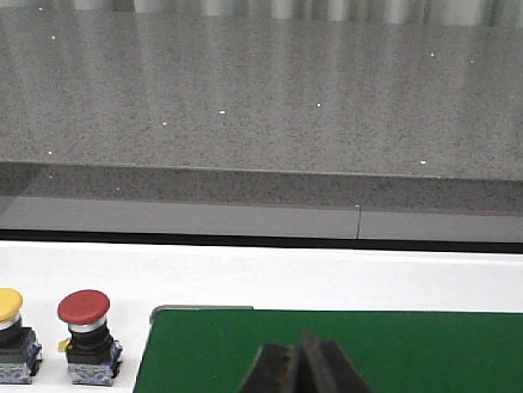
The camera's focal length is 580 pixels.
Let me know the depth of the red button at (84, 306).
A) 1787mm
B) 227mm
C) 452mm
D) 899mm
C
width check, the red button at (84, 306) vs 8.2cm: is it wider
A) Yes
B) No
B
